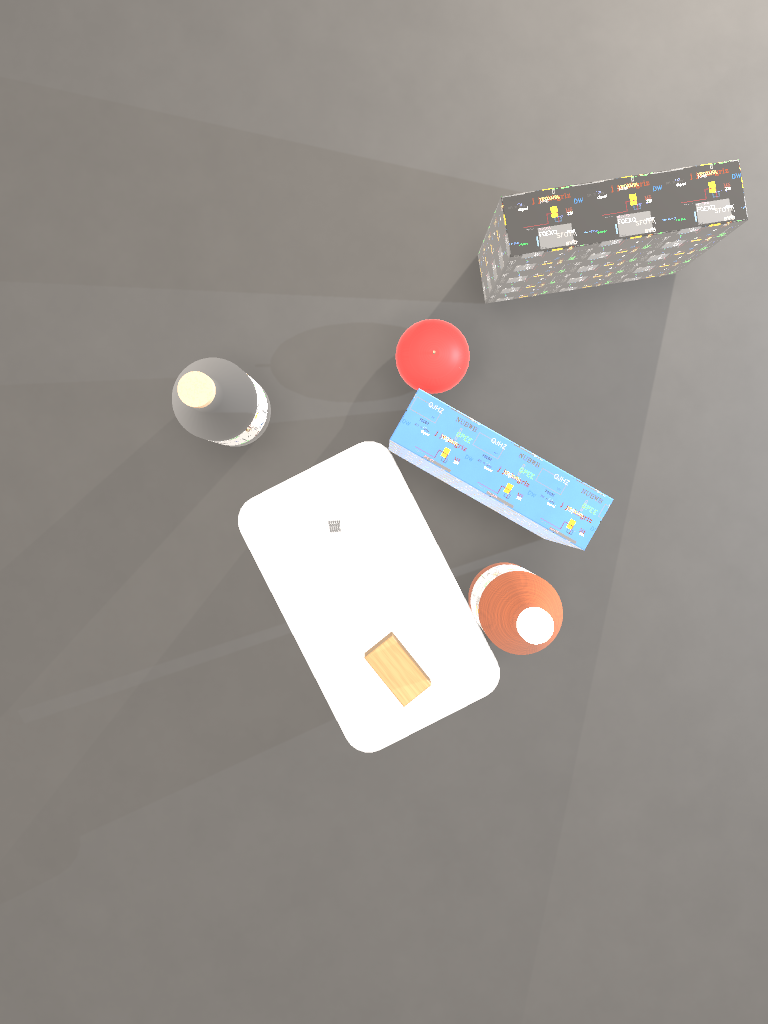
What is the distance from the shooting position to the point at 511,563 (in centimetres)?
141.5

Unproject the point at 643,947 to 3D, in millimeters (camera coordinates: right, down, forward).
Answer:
(277, 465, 1427)

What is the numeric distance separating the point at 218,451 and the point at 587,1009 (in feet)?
2.344

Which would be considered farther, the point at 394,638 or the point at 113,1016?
the point at 113,1016

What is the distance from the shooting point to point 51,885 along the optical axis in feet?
4.676

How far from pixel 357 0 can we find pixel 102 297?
41.4cm

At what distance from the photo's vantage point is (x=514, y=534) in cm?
142.0

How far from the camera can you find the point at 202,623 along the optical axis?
142.1 centimetres

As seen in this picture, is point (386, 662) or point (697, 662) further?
point (697, 662)

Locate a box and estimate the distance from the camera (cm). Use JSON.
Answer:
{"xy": [498, 472], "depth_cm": 113.1}

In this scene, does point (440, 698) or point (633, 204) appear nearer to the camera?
point (633, 204)

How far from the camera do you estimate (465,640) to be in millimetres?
1255

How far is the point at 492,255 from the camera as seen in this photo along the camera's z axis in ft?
4.174

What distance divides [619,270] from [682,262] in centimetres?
6.8

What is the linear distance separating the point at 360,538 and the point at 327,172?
0.418 meters

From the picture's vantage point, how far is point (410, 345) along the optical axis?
1353 millimetres

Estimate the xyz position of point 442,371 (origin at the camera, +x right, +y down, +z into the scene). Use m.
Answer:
(0.059, -0.142, 1.351)

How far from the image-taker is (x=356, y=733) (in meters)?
1.257
